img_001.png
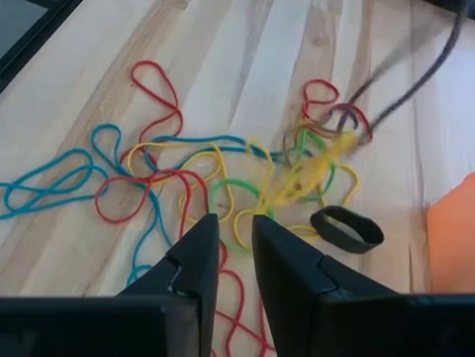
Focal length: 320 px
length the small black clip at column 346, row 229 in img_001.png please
5.3 centimetres
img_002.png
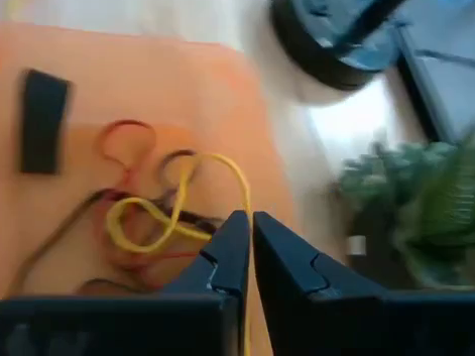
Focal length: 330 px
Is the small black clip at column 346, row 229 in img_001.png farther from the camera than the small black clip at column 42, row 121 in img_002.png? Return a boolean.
true
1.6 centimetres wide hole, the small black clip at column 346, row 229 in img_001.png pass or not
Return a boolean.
false
